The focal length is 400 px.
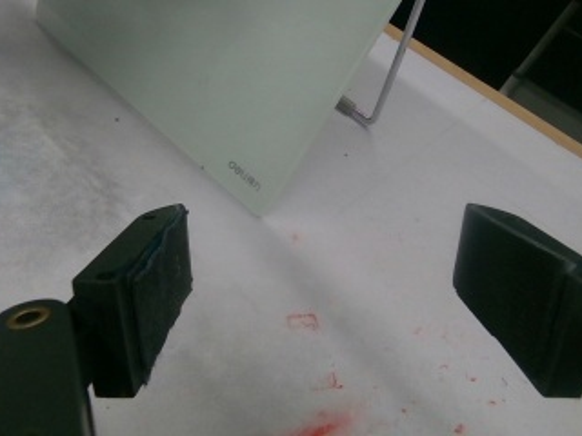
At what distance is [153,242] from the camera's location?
0.079 meters

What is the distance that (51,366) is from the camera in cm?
5.3

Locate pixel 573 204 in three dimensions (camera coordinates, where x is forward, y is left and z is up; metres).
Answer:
(0.315, -0.227, 0.011)

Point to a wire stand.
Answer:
(390, 82)

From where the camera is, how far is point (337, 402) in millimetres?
152

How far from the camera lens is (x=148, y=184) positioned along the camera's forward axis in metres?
0.195

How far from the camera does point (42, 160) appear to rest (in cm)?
18.5

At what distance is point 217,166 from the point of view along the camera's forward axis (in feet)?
0.684

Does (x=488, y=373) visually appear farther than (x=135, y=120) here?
No

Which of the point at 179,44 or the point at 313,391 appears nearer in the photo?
the point at 313,391

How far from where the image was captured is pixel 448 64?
483mm

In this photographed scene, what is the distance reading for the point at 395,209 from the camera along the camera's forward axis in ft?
0.789

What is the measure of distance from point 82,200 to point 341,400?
140 millimetres

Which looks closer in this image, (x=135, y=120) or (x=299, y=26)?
(x=299, y=26)

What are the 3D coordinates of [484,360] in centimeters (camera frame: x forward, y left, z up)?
(18.6, -9.2, -6.8)

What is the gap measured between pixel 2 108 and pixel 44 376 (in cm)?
20.2

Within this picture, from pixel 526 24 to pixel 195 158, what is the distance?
1.646 m

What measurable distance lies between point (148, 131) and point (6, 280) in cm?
10.7
